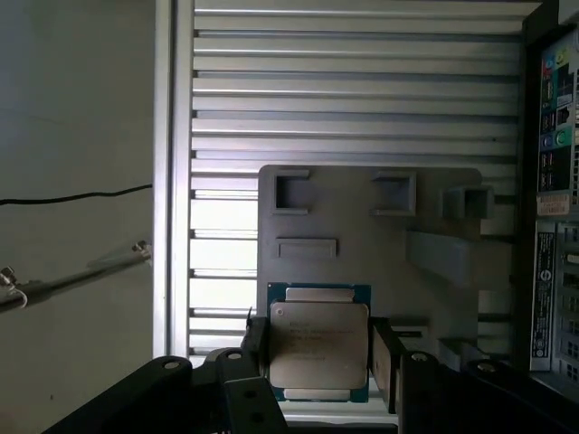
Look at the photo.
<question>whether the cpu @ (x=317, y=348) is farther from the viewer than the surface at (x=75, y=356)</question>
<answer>No</answer>
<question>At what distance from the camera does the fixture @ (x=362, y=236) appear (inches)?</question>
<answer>13.7</answer>
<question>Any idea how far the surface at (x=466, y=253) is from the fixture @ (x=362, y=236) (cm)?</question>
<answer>14.1</answer>
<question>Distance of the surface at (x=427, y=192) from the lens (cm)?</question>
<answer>34.7</answer>
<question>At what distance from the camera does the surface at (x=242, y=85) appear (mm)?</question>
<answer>352</answer>
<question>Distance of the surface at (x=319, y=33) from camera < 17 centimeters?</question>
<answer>No</answer>
